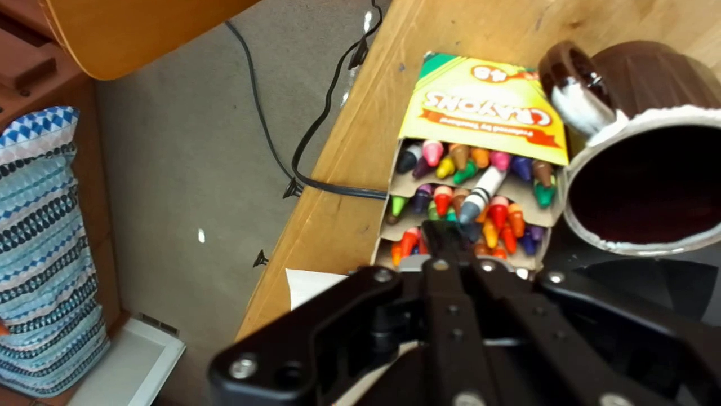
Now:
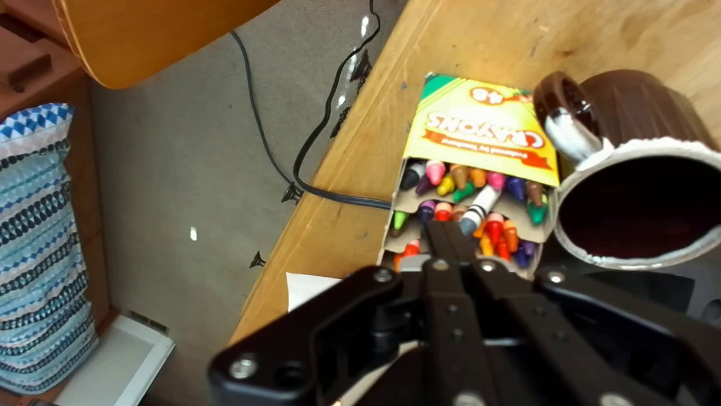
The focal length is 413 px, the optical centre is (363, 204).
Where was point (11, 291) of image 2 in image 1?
[22, 294]
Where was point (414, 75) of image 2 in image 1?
[412, 55]
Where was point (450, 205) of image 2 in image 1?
[450, 189]
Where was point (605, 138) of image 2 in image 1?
[618, 110]
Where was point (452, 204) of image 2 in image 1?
[452, 187]
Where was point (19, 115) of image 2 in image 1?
[25, 119]
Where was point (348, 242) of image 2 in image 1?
[350, 237]
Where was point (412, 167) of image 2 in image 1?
[409, 148]
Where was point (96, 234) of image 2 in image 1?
[105, 238]
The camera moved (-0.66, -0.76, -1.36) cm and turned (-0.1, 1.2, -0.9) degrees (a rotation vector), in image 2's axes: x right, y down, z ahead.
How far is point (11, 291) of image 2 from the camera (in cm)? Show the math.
Match in image 1: (22, 294)
Lens distortion: small
With the camera's turn undone = (22, 294) rotated by (0.1, -1.2, 0.9) degrees = (6, 289)
Parallax in x = 6 − 11 = -5 px, too small to triangulate
Depth ≈ 141.6 cm
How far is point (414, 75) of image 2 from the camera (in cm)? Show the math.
Match in image 1: (412, 55)
Lens distortion: small
With the camera's turn undone = (412, 55) rotated by (0.1, -1.2, 0.9) degrees = (406, 55)
Parallax in y = 55 − 75 = -20 px
Pixels from centre = 55 − 204 = -149 px
Depth = (focal length × move down − pixels from centre × move ahead) / parallax = (413 × (-0.76) − (-149) × (-1.36)) / (-20) = (-313.88 − 202.64) / (-20) = -516.52 / (-20) = 25.8 cm
